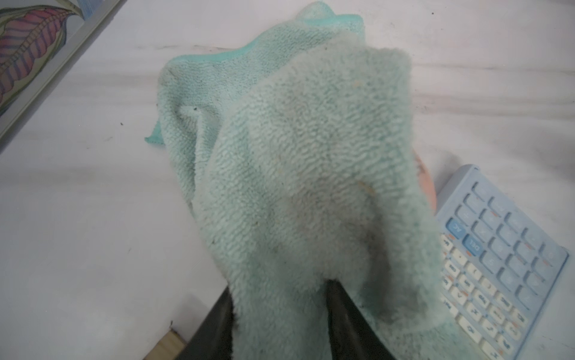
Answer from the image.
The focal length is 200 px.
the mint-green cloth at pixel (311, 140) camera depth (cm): 7.0
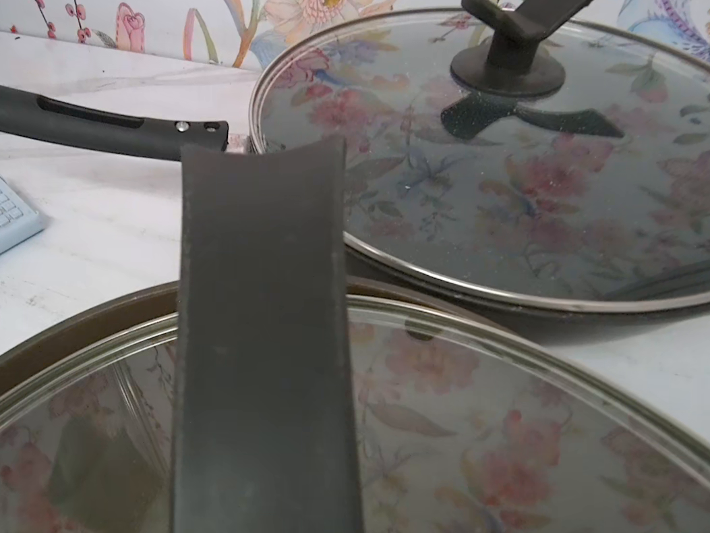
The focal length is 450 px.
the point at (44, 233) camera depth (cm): 31.7
